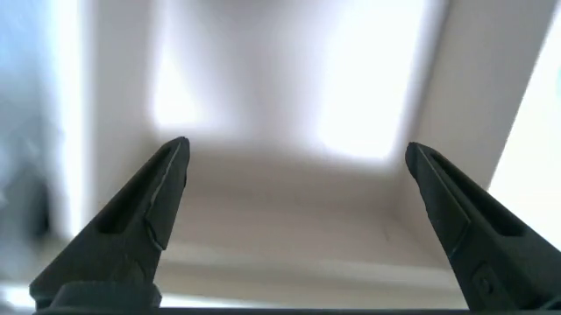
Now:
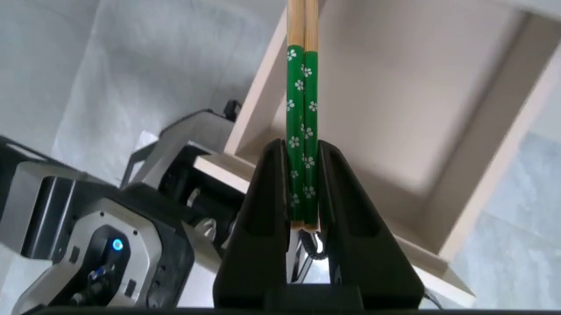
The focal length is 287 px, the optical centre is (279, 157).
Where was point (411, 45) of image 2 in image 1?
out of view
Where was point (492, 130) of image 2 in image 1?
[478, 64]
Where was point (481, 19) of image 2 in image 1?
out of view
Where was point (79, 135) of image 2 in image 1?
out of view
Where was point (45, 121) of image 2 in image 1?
out of view
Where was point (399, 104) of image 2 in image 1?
[329, 51]
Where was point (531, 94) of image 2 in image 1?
out of view
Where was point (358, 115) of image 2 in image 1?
[276, 82]
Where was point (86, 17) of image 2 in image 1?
out of view
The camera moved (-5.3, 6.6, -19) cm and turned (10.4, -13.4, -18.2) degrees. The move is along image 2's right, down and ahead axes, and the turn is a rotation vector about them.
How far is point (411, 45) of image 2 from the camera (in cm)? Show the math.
Same point in image 1: out of view, so can't triangulate
Depth ≈ 50.3 cm
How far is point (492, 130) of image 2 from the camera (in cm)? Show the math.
Same point in image 1: (478, 64)
Lens distortion: small
Without the rotation = (478, 64) rotated by (-10.4, 13.4, 18.2) degrees = (608, 195)
Shift in x = 608 - 492 = 116 px
Pixels from centre = 608 - 279 = 329 px
Depth = (focal length × move right - pixels from centre × move ahead) / shift = (287 × (-5.3) - 329 × (-19)) / 116 = (-1521.1 - (-6251)) / 116 = 4729.9 / 116 = 40.8 cm
